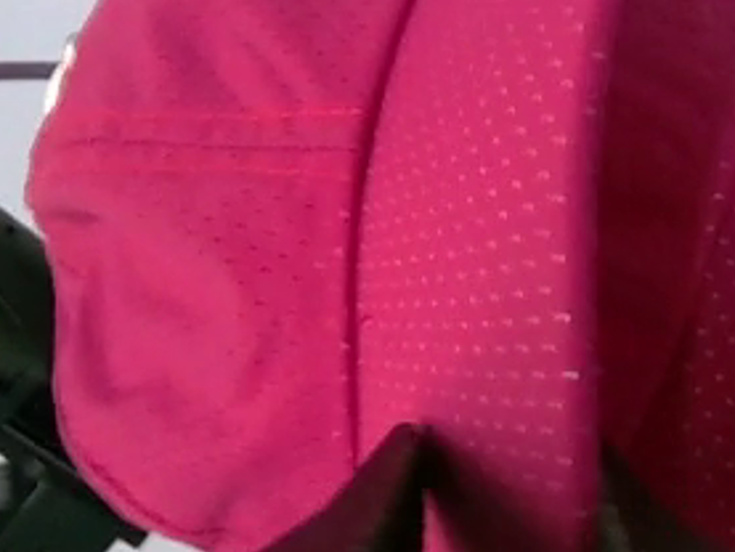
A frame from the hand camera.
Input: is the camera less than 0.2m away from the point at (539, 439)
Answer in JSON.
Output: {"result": true}
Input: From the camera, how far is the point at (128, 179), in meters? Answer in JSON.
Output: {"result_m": 0.210}
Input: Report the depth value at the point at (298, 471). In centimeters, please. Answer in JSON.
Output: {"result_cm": 18.7}
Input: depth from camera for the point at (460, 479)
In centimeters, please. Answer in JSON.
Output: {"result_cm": 13.3}
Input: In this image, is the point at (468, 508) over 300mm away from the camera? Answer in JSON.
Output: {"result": false}
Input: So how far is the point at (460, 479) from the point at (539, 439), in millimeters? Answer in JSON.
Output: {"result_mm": 20}
